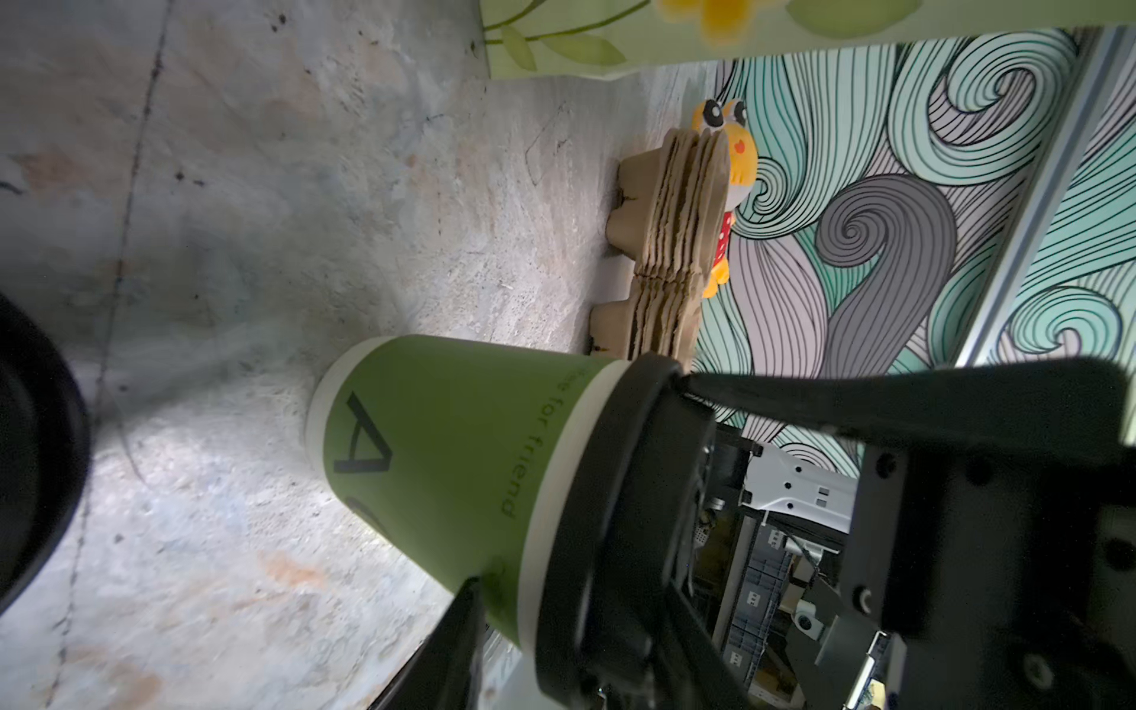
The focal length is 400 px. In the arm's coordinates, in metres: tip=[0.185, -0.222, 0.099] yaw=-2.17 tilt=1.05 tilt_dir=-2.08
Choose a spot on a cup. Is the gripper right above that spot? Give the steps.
Cup: at (442, 442)
Spot straight below the gripper: (367, 496)
Error right in the image ≈ 0.002 m
Error up in the image ≈ 0.028 m
Image right, in the arm's axes = (cos(yaw), sin(yaw)) = (cos(-2.17), sin(-2.17)) = (-0.564, -0.826)
Image up, in the arm's axes = (-sin(yaw), cos(yaw)) = (0.826, -0.564)
Move = error right · image right + error up · image up = 0.002 · (-0.564, -0.826) + 0.028 · (0.826, -0.564) = (0.022, -0.017) m
Target = tip + move = (0.185, -0.222) + (0.022, -0.017) = (0.207, -0.239) m
Length of the move = √(0.022² + (-0.017)²) = 0.028 m
Lined up (within 0.02 m)? 0.028 ≥ 0.02, so no
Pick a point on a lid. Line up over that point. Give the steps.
Lid: at (590, 522)
Spot straight below the gripper: (367, 496)
Error right in the image ≈ -0.002 m
Error up in the image ≈ 0.026 m (measured parallel to the ground, though from here the point appears below the landing spot)
Image right, in the arm's axes = (cos(yaw), sin(yaw)) = (cos(-2.17), sin(-2.17)) = (-0.564, -0.826)
Image up, in the arm's axes = (-sin(yaw), cos(yaw)) = (0.826, -0.564)
Move = error right · image right + error up · image up = -0.002 · (-0.564, -0.826) + 0.026 · (0.826, -0.564) = (0.023, -0.013) m
Target = tip + move = (0.185, -0.222) + (0.023, -0.013) = (0.208, -0.235) m
Length of the move = √(0.023² + (-0.013)²) = 0.026 m
Lined up before moving (within 0.02 m)? 0.026 ≥ 0.02, so no
